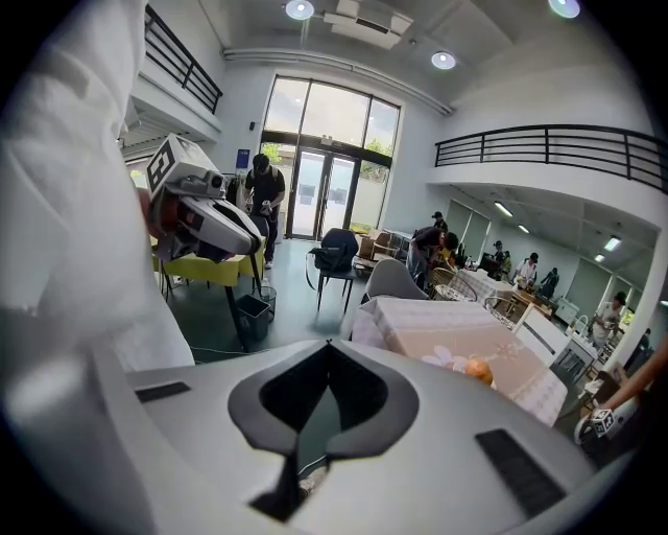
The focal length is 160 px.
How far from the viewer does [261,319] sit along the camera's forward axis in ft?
3.618

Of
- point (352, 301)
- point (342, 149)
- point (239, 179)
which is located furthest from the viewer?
point (342, 149)

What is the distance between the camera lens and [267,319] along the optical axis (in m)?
1.194

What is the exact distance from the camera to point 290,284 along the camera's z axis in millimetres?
2104

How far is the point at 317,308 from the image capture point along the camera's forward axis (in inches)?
68.24

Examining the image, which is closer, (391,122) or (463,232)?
(391,122)

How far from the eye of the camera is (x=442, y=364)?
1.149ft

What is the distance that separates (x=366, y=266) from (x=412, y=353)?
2.466 meters

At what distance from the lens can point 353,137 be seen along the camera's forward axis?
3.441 meters

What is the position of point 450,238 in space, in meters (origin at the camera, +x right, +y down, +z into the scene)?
(1.444, -0.330, 1.672)

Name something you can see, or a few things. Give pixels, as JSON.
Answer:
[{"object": "food", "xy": [479, 369]}]

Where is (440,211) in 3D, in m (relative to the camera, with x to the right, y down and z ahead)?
(3.425, -1.713, 4.309)

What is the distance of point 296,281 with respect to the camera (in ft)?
7.266

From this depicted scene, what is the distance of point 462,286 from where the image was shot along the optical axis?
68.44 inches

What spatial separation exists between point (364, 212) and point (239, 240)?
4.567m

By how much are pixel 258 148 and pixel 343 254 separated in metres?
3.514

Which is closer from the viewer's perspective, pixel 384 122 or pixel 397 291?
pixel 397 291

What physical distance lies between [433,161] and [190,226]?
5.596 meters
